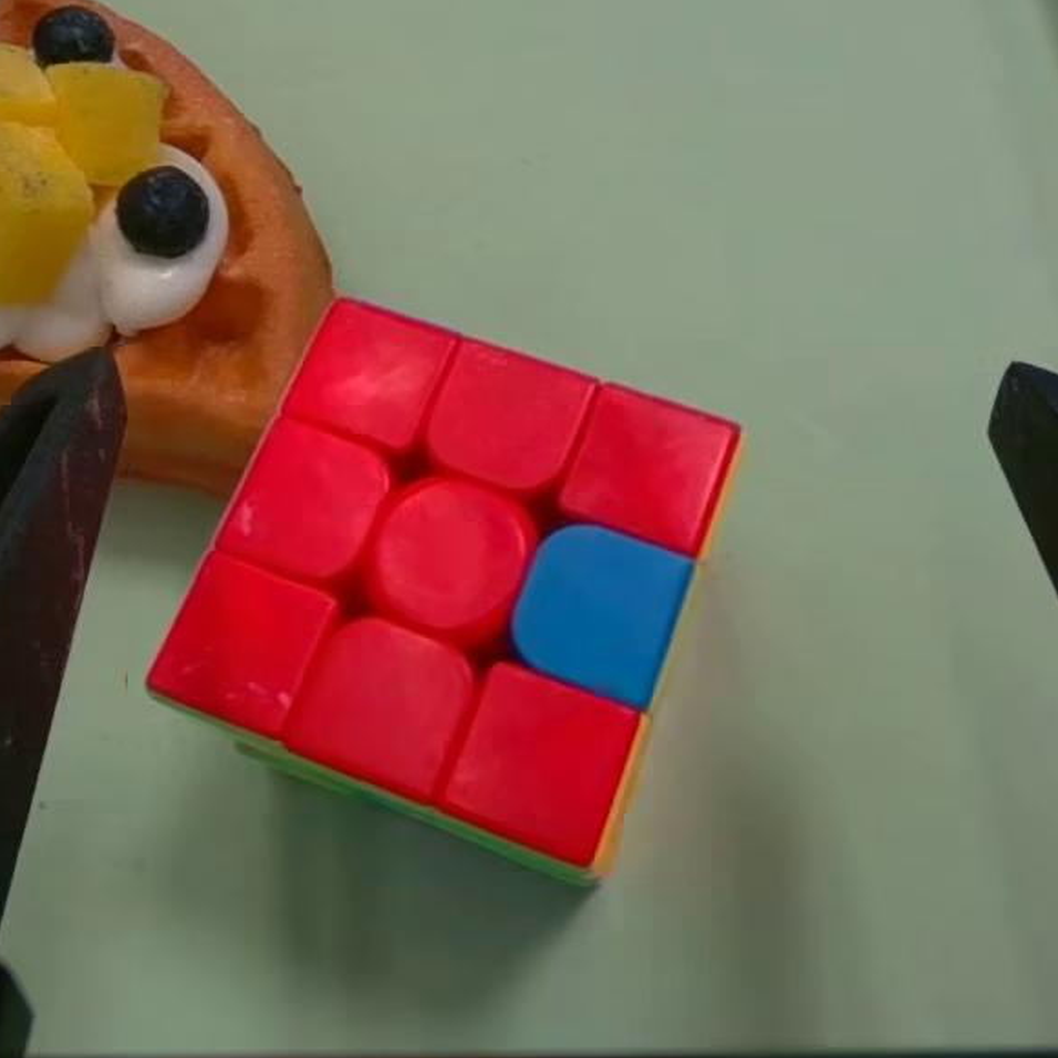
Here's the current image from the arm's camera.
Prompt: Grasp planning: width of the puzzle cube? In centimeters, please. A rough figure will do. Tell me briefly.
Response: Edge to edge, the puzzle cube spans 6 cm.

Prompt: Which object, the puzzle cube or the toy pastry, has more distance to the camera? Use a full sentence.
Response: When the puzzle cube and the toy pastry are compared by camera distance, the farther is the toy pastry.

